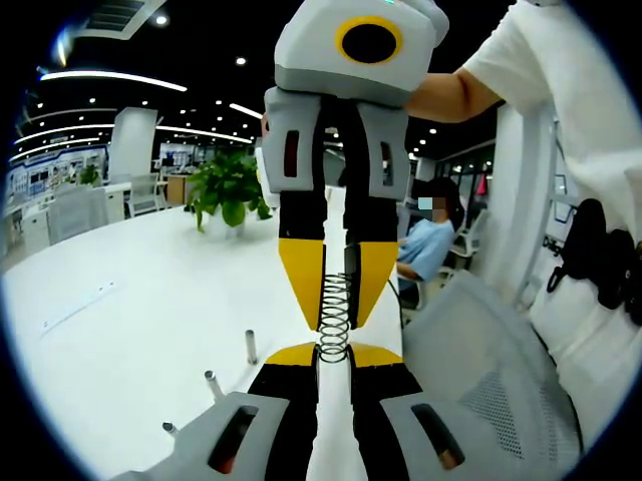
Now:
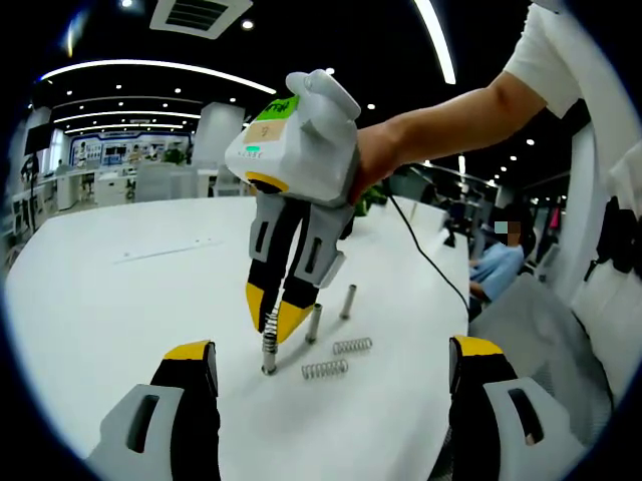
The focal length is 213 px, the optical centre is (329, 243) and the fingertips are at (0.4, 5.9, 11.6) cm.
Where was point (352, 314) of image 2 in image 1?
[259, 357]
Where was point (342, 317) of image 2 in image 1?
[252, 362]
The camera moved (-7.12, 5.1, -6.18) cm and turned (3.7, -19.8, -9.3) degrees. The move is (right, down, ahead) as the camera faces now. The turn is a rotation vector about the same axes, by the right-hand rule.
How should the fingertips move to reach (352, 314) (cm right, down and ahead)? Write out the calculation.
In image 1: (259, 357)
Lens distortion: too large to triangulate
Estimated depth: about 34.2 cm
Right of the camera: about 3.9 cm
Down from the camera: about 11.8 cm
From the fingertips = (right, down, depth) - fingertips = (3.9, 11.8, 34.2) - (0.4, 5.9, 11.6) = (3.5, 5.9, 22.6) cm
Would closing now pinch that exact spot? no
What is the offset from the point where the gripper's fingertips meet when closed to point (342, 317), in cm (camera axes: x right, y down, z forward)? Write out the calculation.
In image 1: (252, 362)
Lens distortion: too large to triangulate
Estimated depth: about 32.9 cm
Right of the camera: about 2.2 cm
Down from the camera: about 11.8 cm
From the fingertips = (right, down, depth) - fingertips = (2.2, 11.8, 32.9) - (0.4, 5.9, 11.6) = (1.8, 5.9, 21.3) cm
Would closing now pinch that exact spot? no
